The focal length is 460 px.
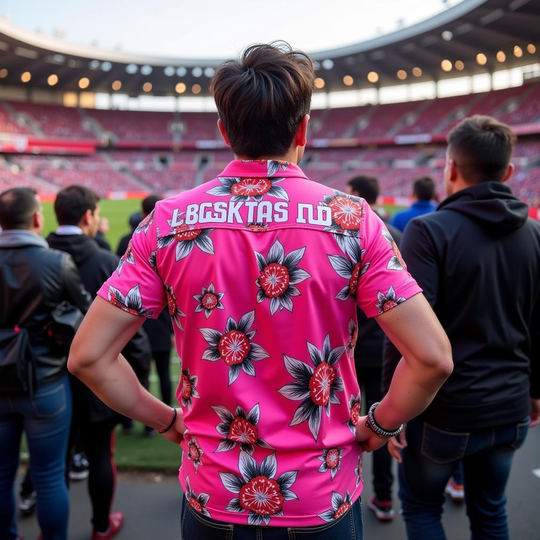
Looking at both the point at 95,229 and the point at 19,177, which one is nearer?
the point at 95,229

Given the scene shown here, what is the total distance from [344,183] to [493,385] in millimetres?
38434

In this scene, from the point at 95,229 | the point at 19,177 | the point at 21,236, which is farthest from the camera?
the point at 19,177

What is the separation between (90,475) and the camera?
9.13 feet

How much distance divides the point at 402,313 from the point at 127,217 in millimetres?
24500

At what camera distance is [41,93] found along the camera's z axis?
45821 mm

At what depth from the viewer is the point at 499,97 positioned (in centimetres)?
3749

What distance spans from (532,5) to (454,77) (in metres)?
17.2

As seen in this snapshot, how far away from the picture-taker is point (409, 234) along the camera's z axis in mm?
2103

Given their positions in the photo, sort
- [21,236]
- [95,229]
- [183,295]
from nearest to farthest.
[183,295] < [21,236] < [95,229]

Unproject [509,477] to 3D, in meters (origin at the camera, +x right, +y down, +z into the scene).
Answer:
(1.86, 1.61, 3.56)

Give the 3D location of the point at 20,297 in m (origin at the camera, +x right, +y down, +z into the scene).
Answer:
(-1.31, 0.14, 2.40)

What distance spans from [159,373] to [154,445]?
25.1 inches

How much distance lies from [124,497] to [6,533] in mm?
935

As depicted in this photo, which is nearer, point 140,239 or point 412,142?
point 140,239

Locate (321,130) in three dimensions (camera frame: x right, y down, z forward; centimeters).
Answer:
(537, -1472, 4809)

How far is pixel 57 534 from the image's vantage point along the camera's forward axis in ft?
8.38

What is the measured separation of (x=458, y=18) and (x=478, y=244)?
31070mm

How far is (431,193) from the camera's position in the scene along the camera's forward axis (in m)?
4.58

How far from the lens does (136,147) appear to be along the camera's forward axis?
161ft

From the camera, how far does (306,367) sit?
1260mm

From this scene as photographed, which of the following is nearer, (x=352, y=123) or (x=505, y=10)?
(x=505, y=10)

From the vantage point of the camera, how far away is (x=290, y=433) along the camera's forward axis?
1264 mm
